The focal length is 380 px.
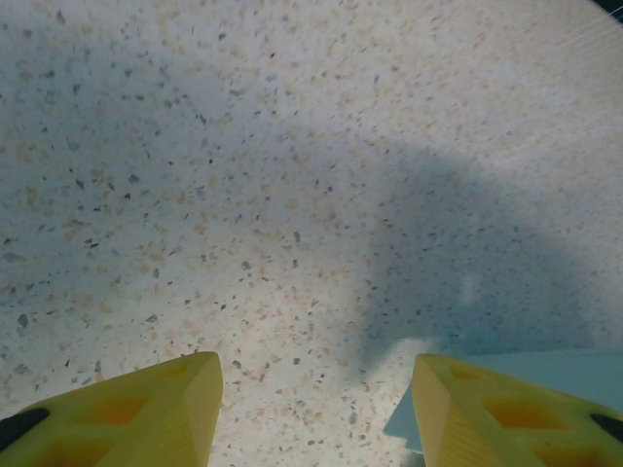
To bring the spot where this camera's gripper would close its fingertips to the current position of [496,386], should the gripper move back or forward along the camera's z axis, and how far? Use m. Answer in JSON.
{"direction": "back", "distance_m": 0.022}

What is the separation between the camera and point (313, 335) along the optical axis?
0.163 metres

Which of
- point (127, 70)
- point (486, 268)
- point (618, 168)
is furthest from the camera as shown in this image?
point (618, 168)

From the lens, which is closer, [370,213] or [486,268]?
[370,213]

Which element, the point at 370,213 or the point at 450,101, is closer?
the point at 370,213

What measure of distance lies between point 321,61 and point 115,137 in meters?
0.106

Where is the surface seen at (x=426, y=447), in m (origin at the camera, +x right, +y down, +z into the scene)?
(0.025, 0.047, 0.083)

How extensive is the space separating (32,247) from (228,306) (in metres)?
0.066

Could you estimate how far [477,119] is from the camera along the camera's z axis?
25.1 centimetres

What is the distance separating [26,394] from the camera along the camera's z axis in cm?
11.0

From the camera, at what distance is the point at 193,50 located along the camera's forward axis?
15.4 centimetres

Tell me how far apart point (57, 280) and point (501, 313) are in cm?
23.1

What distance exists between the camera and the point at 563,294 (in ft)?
0.901

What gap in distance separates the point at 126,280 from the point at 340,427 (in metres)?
0.107

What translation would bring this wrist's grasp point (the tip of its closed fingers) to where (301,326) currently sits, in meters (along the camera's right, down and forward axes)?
(-0.006, 0.005, 0.067)

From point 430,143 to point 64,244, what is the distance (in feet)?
0.621

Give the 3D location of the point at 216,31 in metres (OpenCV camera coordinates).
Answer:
(-0.040, -0.086, 0.160)

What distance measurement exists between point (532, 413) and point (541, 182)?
0.263 m

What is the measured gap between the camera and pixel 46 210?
11.9 centimetres

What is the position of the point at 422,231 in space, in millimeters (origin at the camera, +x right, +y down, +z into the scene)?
(61, -1, 207)

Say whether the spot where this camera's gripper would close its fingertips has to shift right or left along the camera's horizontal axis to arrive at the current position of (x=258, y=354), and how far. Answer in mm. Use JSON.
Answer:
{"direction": "left", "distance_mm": 22}

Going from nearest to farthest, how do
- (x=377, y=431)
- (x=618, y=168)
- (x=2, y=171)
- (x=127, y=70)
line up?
(x=2, y=171) < (x=127, y=70) < (x=377, y=431) < (x=618, y=168)

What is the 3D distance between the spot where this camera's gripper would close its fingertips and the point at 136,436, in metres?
0.046

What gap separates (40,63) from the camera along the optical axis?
125 mm

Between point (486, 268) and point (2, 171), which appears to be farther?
point (486, 268)

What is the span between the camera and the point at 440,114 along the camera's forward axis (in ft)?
0.759

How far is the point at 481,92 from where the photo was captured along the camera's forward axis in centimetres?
25.9
